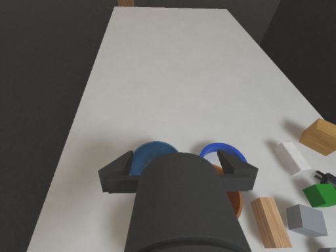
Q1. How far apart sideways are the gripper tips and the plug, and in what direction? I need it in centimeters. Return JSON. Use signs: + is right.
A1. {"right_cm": 28.6}

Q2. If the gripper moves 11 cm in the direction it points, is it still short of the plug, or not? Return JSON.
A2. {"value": false}

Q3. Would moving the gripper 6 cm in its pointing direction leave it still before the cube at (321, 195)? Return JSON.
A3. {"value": false}

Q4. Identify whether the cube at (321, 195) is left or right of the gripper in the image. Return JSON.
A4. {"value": "right"}

